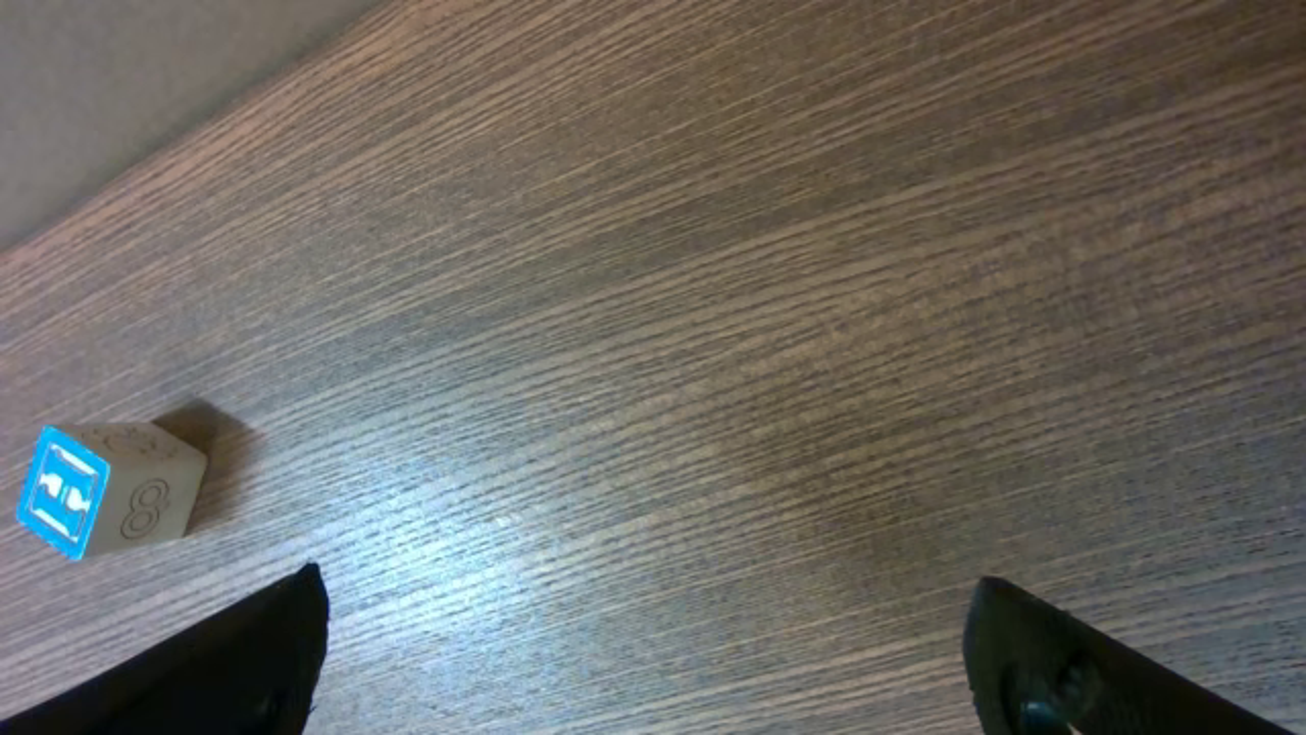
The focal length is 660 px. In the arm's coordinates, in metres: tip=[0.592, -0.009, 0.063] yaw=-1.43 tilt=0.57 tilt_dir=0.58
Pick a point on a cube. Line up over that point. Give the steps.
Cube: at (115, 476)
Going straight down, the gripper lands at: (721, 531)
Error right in the picture ≈ -0.164 m
Error up in the picture ≈ 0.009 m
Picture right, in the arm's axes = (cos(yaw), sin(yaw)) = (cos(-1.43), sin(-1.43)) = (0.140, -0.990)
Picture up, in the arm's axes = (-sin(yaw), cos(yaw)) = (0.990, 0.140)
Move = error right * picture right + error up * picture up = -0.164 * (0.140, -0.990) + 0.009 * (0.990, 0.140) = (-0.014, 0.164) m
New position = tip + move = (0.592, -0.009) + (-0.014, 0.164) = (0.578, 0.155) m
Distance to move = sqrt((-0.014)^2 + 0.164^2) = 0.165 m
Lined up to begin with (within 0.02 m)? 0.165 >= 0.02, so no
